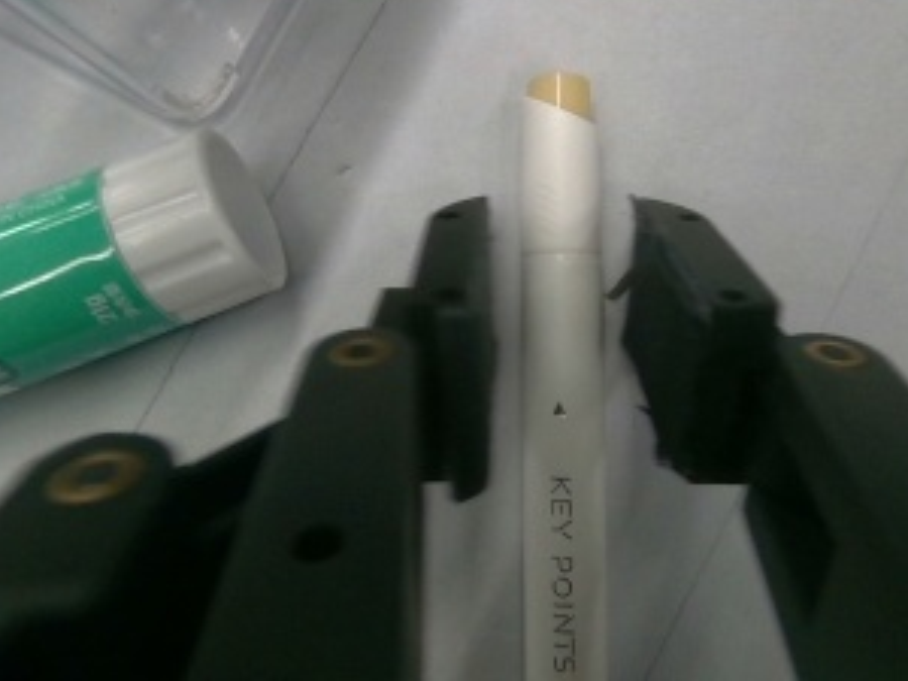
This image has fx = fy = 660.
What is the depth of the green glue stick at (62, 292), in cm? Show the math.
True span ≈ 2.4 cm
Edges: (25, 197), (89, 360)
Apparent span = √((89 − 25)² + (360 − 197)²) = 175 px
Depth = focal length × true span / apparent span = 660 × 2.4 / 175 = 9.1 cm
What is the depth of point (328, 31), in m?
0.111
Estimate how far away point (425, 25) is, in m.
0.111
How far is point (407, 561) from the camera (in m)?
0.051
